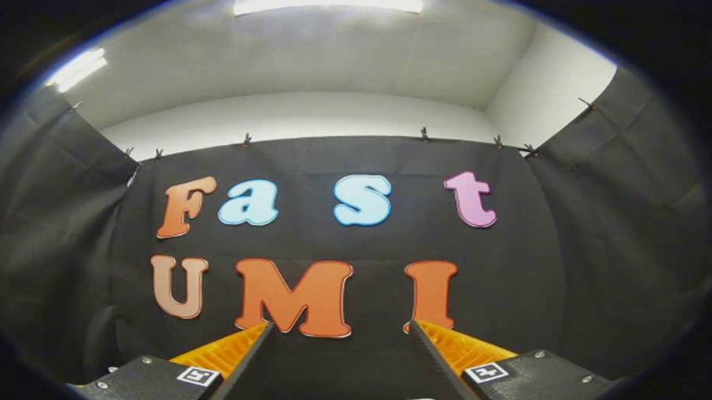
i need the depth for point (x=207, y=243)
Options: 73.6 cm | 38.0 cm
73.6 cm
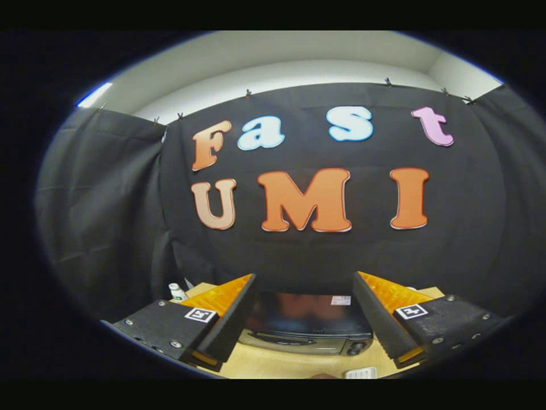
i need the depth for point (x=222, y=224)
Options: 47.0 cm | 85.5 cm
85.5 cm
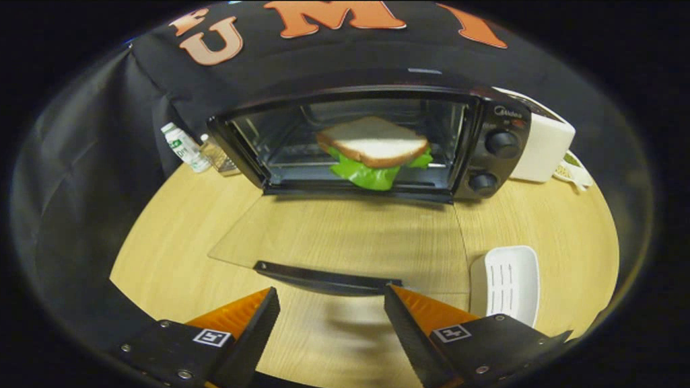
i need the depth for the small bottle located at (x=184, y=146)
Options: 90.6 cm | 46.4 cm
46.4 cm
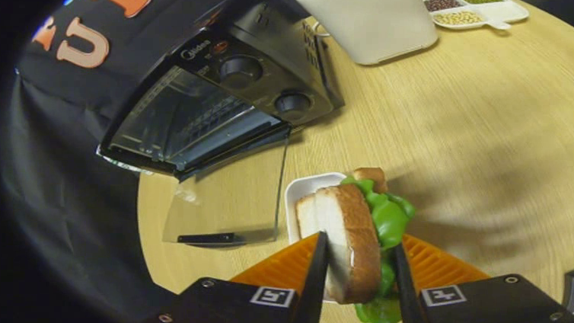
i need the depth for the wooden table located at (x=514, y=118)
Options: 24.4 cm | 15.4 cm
15.4 cm
